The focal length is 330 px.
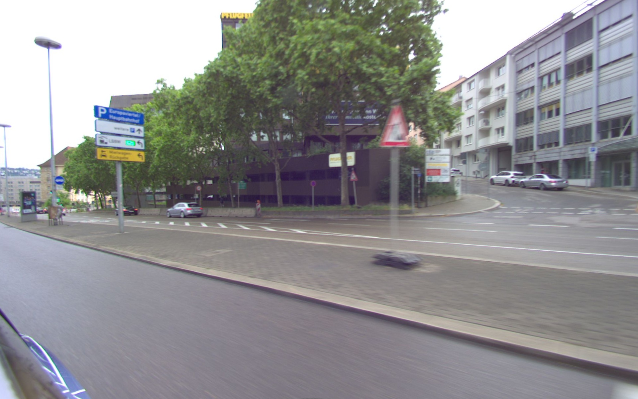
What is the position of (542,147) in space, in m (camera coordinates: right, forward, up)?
(26.75, 38.82, 5.77)

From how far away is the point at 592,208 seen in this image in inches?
748

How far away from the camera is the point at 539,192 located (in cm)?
2861

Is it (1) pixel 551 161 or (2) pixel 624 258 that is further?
(1) pixel 551 161

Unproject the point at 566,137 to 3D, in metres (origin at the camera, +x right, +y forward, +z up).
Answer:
(26.40, 34.67, 6.15)

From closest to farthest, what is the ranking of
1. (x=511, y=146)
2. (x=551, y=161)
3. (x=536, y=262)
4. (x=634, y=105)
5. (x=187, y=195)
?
(x=536, y=262) → (x=634, y=105) → (x=551, y=161) → (x=511, y=146) → (x=187, y=195)

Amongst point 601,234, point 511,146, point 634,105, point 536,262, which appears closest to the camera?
point 536,262

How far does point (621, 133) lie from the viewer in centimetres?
3119

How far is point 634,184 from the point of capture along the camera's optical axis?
89.6ft

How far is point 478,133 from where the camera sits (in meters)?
50.0

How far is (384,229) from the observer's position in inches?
584

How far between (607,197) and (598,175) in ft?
29.6

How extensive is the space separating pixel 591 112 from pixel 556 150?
16.2 feet

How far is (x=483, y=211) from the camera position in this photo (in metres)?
21.2

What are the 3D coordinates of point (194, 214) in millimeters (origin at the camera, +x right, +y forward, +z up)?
(-10796, 29839, -1444)

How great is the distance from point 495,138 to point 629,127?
14.1m

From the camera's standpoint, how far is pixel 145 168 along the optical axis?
4794cm

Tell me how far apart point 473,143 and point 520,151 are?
914cm

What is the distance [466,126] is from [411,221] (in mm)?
41206

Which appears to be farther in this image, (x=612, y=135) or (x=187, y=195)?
(x=187, y=195)

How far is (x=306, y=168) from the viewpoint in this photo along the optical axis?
35765 millimetres

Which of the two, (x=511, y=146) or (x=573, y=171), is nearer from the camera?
(x=573, y=171)

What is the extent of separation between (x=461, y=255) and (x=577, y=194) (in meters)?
25.6
